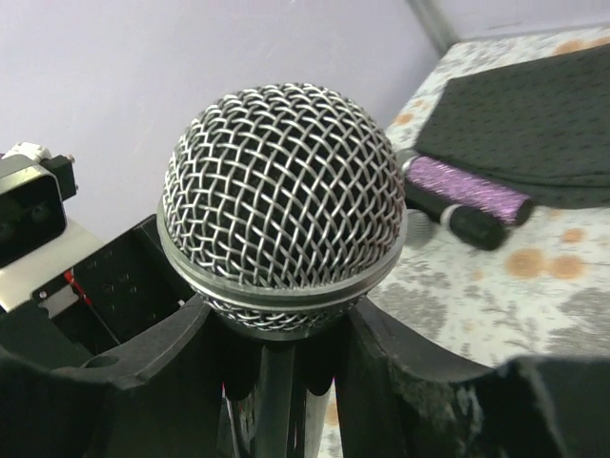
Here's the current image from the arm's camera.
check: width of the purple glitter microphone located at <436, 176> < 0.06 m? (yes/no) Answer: yes
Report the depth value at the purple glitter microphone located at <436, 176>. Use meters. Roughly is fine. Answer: ~0.57 m
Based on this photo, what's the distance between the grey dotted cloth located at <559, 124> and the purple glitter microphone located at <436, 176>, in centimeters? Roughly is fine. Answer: ~16 cm
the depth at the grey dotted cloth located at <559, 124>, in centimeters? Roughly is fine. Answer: ~51 cm
